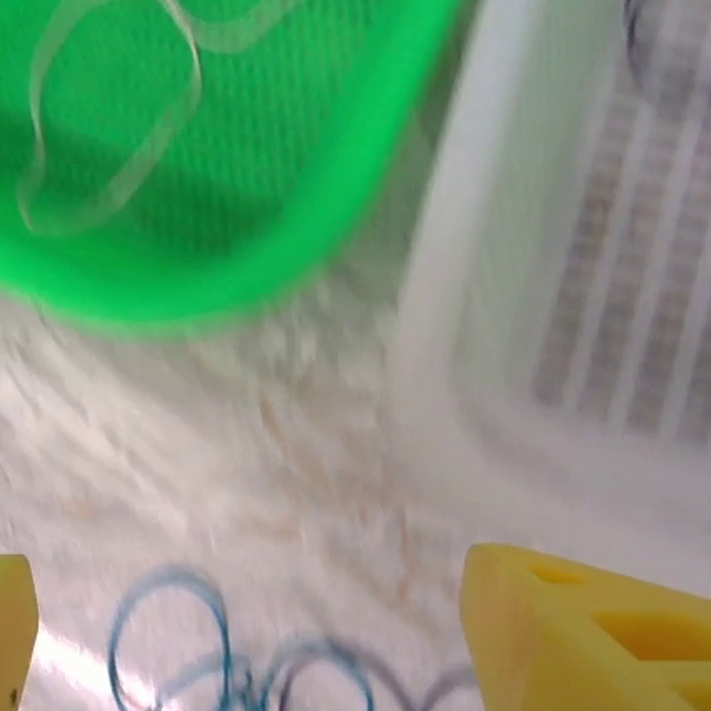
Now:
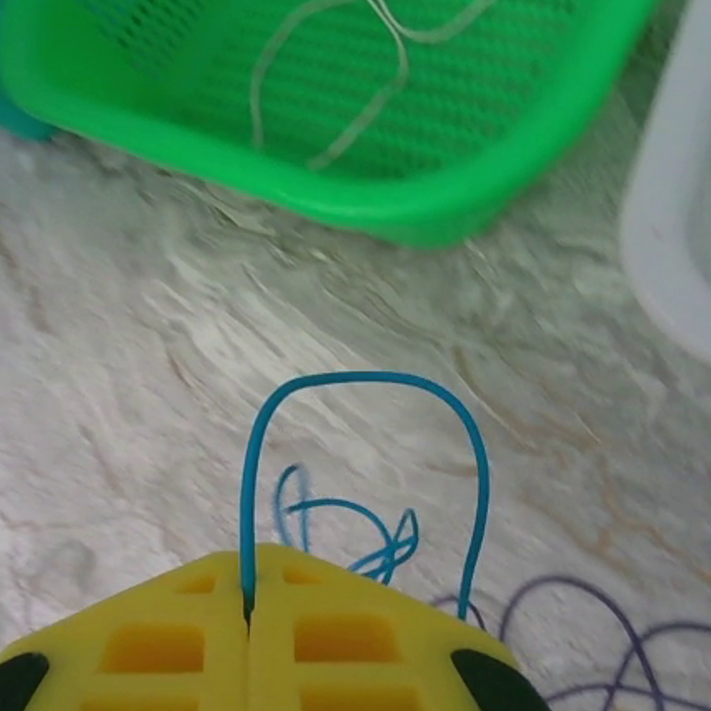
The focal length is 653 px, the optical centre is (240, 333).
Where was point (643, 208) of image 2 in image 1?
[407, 349]
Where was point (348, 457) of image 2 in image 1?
[158, 522]
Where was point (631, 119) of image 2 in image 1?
[427, 149]
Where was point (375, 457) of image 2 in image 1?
[185, 521]
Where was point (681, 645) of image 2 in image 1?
[469, 692]
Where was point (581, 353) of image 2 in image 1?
[381, 405]
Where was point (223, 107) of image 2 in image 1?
[3, 116]
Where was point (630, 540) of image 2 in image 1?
[424, 592]
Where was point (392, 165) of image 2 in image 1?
[189, 195]
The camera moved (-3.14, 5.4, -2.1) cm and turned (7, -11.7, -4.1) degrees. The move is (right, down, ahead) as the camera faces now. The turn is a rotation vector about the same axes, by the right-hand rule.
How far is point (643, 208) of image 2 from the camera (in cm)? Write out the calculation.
Match in image 1: (407, 349)
Lens distortion: small
Corrected for the turn = (407, 349) rotated by (-7, 11.7, 4.1) degrees = (558, 452)
Parallax in y = 452 - 208 = 244 px
Pixels from centre = 452 - 333 = 119 px
Depth = (focal length * move down - pixels from centre * move ahead) / parallax = (653 * 5.4 - 119 * (-2.1)) / 244 = (3526.2 - (-249.9)) / 244 = 3776.1 / 244 = 15.5 cm
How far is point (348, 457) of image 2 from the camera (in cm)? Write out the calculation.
Match in image 1: (158, 522)
Lens distortion: small
Corrected for the turn = (158, 522) rotated by (-7, 11.7, 4.1) degrees = (275, 609)
Parallax in y = 609 - 457 = 152 px
Pixels from centre = 609 - 333 = 276 px
Depth = (focal length * move down - pixels from centre * move ahead) / parallax = (653 * 5.4 - 276 * (-2.1)) / 152 = (3526.2 - (-579.6)) / 152 = 4105.8 / 152 = 27.0 cm
